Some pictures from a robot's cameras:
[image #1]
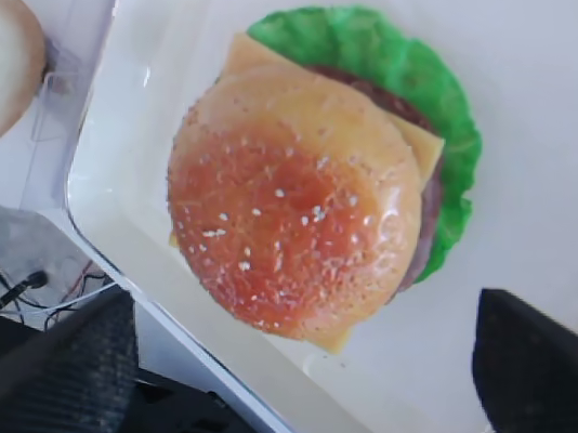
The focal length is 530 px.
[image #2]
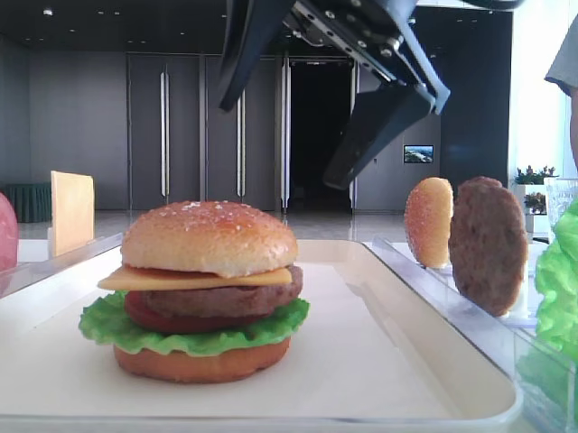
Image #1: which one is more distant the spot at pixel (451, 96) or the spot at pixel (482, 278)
spot at pixel (482, 278)
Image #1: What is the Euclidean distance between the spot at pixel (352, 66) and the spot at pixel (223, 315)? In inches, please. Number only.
5.9
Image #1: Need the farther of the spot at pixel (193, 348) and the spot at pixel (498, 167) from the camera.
spot at pixel (193, 348)
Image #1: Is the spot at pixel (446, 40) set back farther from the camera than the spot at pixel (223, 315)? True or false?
false
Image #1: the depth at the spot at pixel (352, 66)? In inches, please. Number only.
7.9
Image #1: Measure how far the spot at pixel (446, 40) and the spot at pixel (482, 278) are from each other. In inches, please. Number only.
3.7
